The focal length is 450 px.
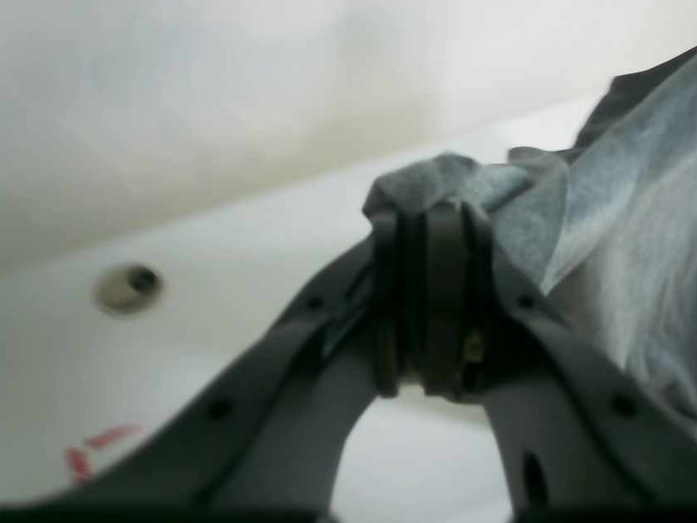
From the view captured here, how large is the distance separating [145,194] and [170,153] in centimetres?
6.3

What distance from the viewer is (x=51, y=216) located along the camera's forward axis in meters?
0.564

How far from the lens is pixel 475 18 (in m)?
0.550

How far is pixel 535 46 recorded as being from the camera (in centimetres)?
60.9

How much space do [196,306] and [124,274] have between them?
10.6 centimetres

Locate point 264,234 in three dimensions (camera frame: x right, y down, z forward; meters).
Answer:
(-0.102, -0.034, 0.599)

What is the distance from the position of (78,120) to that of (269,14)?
21.7cm

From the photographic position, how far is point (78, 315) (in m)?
0.548

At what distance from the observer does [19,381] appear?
50.3cm

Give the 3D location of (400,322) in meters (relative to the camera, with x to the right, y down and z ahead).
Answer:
(0.012, 0.013, 0.098)

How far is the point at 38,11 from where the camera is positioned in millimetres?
424

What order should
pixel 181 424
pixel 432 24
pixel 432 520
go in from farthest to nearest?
pixel 432 24
pixel 432 520
pixel 181 424

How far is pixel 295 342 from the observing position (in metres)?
0.078

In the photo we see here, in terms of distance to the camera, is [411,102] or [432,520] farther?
[411,102]

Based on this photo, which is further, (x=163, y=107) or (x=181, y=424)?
(x=163, y=107)

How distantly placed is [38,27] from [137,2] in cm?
8.2

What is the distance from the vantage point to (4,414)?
0.483 metres

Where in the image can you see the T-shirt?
(678, 203)
